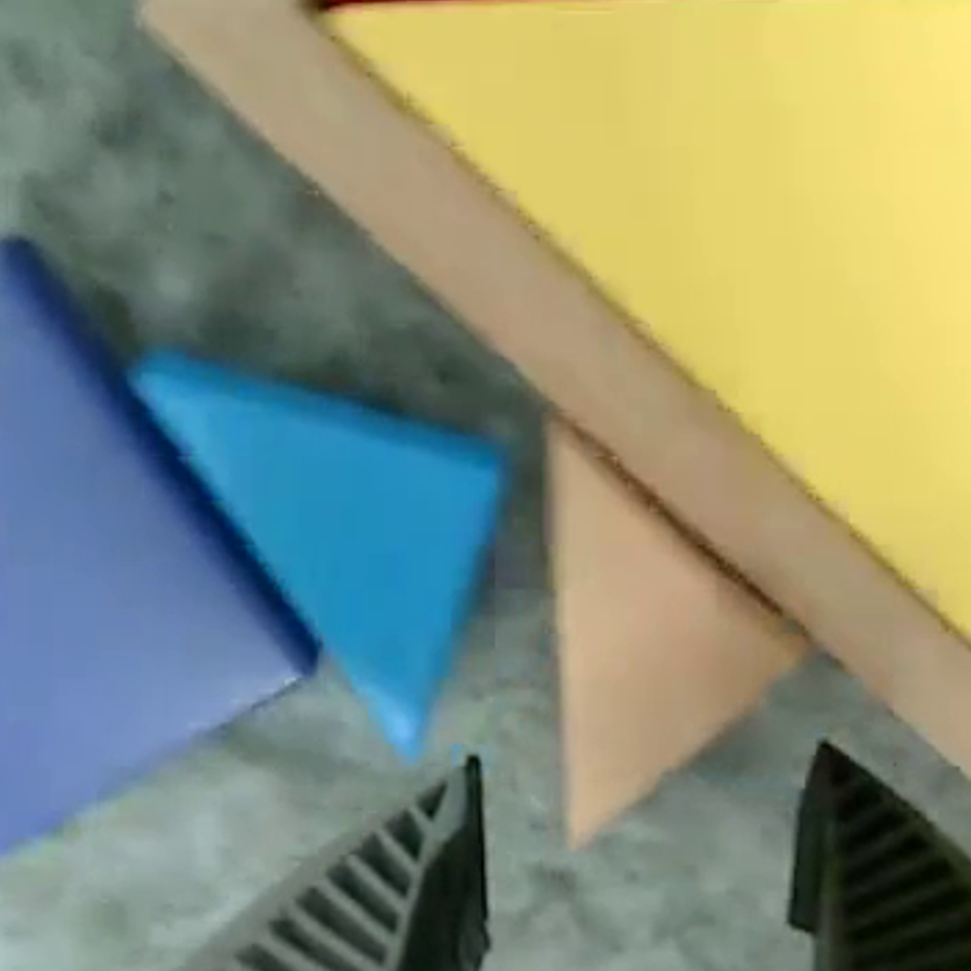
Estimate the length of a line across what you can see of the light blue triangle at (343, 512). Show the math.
Real size ≈ 2.1 cm
Opposite edges: (267, 568), (455, 431)
Size in the image = sqrt((455 - 267)^2 + (568 - 431)^2) = 233 px
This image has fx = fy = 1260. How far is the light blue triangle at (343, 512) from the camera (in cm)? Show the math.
Depth = focal length * real size / size in the image = 1260 * 2.1 / 233 = 11.4 cm
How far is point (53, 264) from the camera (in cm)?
11.0
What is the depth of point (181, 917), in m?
0.139
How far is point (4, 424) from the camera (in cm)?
10.7
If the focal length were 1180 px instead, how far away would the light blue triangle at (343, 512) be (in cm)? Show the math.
Depth = focal length * real size / size in the image = 1180 * 2.1 / 233 = 10.6 cm
